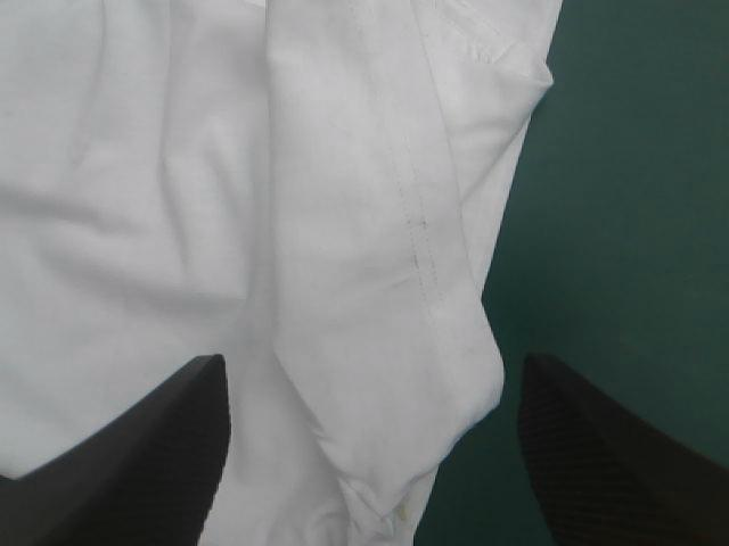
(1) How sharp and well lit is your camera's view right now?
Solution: The view is fairly dim and a little soft, but the main shapes are clear.
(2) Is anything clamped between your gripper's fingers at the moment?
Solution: No, they look open
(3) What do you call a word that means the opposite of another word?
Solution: An antonym
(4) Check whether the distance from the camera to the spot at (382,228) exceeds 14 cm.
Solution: Yes.
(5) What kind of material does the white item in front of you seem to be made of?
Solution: Soft fabric
